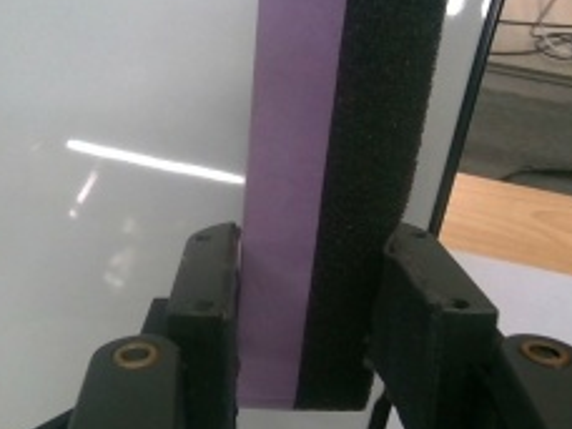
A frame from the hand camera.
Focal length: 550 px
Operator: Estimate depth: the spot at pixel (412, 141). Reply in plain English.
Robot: 9.3cm, roughly.
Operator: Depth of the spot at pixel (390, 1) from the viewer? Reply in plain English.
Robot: I'd estimate 8.5cm.
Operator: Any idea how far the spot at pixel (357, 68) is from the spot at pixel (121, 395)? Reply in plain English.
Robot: I'd say 5.9cm.
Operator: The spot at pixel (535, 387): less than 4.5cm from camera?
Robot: No
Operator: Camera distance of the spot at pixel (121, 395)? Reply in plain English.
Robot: Roughly 6.2cm from the viewpoint.
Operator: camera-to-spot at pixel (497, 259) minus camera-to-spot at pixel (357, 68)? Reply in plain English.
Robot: The spot at pixel (497, 259) is 31.1cm farther back.
